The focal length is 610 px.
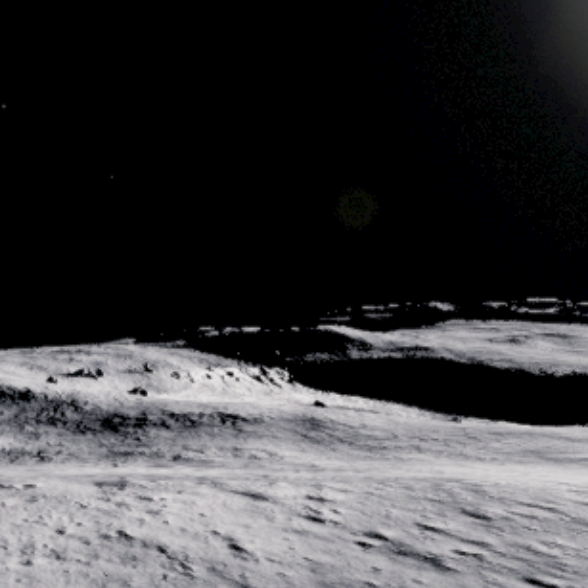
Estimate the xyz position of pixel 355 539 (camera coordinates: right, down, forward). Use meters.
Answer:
(1.40, 6.01, 15.07)

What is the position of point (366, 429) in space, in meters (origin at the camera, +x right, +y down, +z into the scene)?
(6.98, 14.02, 62.68)

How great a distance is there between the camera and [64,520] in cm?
1614

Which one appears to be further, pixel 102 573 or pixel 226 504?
pixel 226 504

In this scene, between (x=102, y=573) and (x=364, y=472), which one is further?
(x=364, y=472)

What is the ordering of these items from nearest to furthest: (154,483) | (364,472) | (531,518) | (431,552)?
1. (431,552)
2. (531,518)
3. (154,483)
4. (364,472)

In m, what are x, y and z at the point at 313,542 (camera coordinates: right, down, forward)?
(0.37, 5.97, 14.68)

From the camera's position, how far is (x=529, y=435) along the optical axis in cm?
5793

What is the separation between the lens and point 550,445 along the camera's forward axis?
52.2m

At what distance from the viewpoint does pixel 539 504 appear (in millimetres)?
19557

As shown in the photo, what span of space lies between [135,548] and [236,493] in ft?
21.4

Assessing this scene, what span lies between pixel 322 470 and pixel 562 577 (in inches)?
1112

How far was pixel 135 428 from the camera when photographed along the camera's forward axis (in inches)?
2493

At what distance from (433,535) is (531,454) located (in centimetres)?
3553

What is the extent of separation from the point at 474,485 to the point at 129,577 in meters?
15.6

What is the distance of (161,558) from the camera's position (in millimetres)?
13222

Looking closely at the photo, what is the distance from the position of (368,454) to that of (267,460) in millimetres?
8516

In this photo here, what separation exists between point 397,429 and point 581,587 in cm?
5143

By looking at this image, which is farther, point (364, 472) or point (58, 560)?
point (364, 472)

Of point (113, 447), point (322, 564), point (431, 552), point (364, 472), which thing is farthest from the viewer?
point (113, 447)

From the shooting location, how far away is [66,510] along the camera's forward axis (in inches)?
674

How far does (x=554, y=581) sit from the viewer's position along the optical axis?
12733mm

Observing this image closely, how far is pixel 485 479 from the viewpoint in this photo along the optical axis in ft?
89.7
